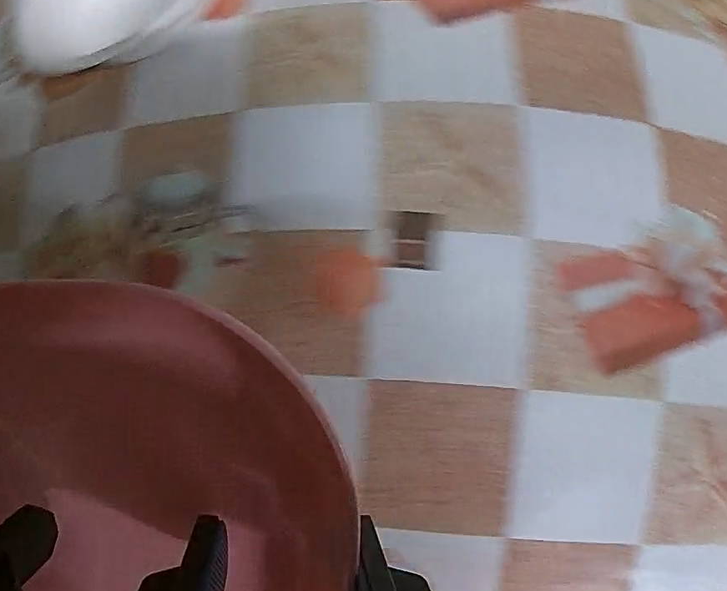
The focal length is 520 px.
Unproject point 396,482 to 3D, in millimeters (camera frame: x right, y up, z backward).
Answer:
(14, -72, -191)

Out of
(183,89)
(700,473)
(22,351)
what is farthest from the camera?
(183,89)

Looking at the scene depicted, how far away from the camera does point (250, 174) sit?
217mm

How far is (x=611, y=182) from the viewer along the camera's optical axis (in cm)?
19.5

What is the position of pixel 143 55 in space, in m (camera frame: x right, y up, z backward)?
(-0.109, 0.134, -0.236)

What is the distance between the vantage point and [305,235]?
21.1 centimetres

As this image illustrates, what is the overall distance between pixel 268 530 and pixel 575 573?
0.137m

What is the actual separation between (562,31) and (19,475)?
278 millimetres

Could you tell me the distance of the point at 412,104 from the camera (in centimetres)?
21.0

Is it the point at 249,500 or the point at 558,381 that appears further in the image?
the point at 558,381

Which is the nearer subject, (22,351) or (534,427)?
(22,351)

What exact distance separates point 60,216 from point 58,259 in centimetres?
2.4

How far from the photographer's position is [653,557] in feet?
0.567

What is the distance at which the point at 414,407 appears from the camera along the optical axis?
19.5 centimetres

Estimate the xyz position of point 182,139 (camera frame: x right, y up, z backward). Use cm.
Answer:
(-8.3, 7.8, -22.9)

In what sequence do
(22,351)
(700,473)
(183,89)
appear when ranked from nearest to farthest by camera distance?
(22,351)
(700,473)
(183,89)

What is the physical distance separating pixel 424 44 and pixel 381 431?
17.0 centimetres

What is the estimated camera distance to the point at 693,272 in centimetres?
18.7

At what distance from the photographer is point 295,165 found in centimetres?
21.4

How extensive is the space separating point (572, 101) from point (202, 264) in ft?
0.578

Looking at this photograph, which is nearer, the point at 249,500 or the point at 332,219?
the point at 249,500

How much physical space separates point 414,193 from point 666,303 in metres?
0.114

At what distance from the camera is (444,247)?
0.657 ft
